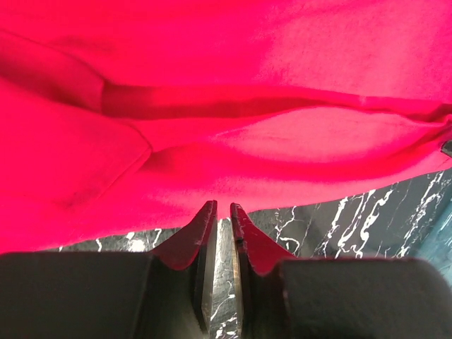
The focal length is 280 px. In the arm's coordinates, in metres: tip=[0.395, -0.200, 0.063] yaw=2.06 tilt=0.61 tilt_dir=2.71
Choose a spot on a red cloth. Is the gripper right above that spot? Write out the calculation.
Red cloth: at (146, 109)
Where the gripper would land: (201, 182)
Error right in the image ≈ -0.025 m
Error up in the image ≈ 0.046 m
Image right, in the arm's axes = (cos(yaw), sin(yaw)) = (cos(2.06), sin(2.06)) = (-0.470, 0.883)
Image up, in the arm's axes = (-sin(yaw), cos(yaw)) = (-0.883, -0.470)
Move = error right * image right + error up * image up = -0.025 * (-0.470, 0.883) + 0.046 * (-0.883, -0.470) = (-0.029, -0.044) m
New position = tip + move = (0.395, -0.200) + (-0.029, -0.044) = (0.366, -0.244) m
Length of the move = sqrt((-0.029)^2 + (-0.044)^2) = 0.053 m
Lined up (within 0.02 m)? 0.053 >= 0.02, so no
